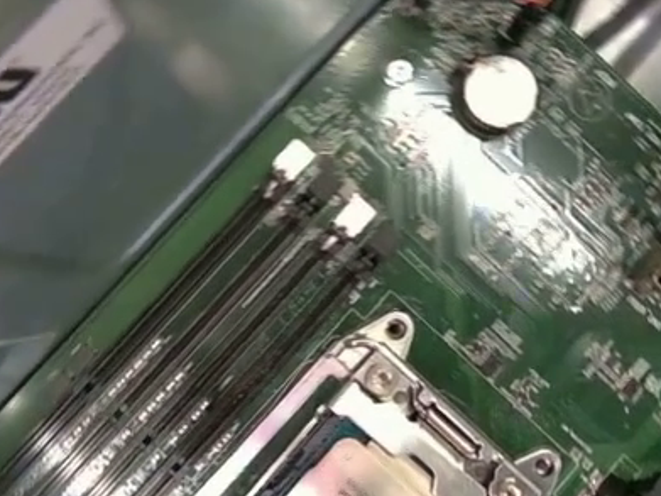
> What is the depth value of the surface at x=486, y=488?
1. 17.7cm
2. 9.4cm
1. 17.7cm
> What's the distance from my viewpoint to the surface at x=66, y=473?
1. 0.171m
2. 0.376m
1. 0.171m
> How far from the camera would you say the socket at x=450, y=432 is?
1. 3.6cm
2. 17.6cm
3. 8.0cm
2. 17.6cm
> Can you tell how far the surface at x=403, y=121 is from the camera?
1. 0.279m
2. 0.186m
2. 0.186m
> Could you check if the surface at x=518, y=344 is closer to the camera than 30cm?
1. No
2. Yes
2. Yes
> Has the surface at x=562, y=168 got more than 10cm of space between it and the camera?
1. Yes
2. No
1. Yes
